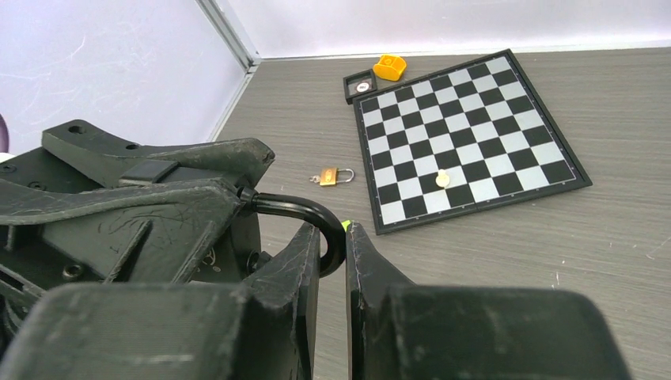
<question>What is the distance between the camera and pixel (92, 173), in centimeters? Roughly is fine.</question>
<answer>17</answer>
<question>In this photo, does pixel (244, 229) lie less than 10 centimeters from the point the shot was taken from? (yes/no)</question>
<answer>no</answer>
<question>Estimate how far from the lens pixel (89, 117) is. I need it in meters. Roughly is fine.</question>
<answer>0.64</answer>
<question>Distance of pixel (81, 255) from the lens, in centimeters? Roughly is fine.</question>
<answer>13</answer>
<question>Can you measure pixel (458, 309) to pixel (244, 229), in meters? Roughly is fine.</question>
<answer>0.12</answer>
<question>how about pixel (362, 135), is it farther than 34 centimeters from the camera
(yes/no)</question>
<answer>yes</answer>
